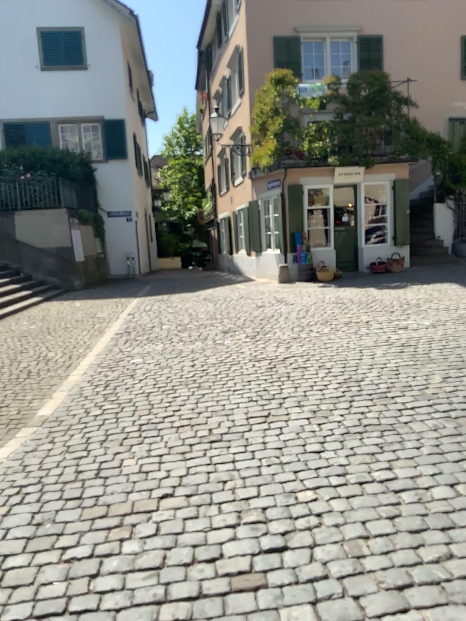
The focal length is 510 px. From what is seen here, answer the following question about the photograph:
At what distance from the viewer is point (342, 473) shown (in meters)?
3.15

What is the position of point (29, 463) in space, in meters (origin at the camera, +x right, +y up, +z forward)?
(-1.49, -1.13, 3.70)

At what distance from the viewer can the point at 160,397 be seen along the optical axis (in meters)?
4.82

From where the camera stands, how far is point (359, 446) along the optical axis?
3.50 metres

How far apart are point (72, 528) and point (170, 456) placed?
93cm

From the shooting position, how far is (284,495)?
2949 millimetres

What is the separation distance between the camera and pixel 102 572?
7.87 feet

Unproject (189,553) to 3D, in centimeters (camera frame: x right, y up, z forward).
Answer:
(-22, -120, 249)

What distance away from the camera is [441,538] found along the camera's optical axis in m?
2.41

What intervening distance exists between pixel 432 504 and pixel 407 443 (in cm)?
78

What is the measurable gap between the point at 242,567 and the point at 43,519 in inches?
50.6

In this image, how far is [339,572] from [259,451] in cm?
136

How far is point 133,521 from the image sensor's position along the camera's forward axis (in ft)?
9.21

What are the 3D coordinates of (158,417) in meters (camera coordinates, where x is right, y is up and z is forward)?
(-0.65, -0.93, 4.37)

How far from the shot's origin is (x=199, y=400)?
4.69 metres

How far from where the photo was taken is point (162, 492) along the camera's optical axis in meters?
3.09
